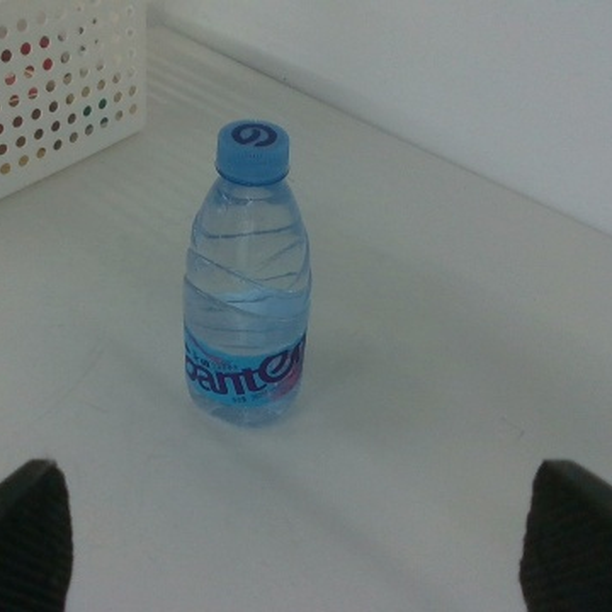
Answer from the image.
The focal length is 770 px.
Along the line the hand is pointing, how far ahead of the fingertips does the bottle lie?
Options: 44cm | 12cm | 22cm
22cm
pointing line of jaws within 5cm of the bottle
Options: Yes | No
Yes
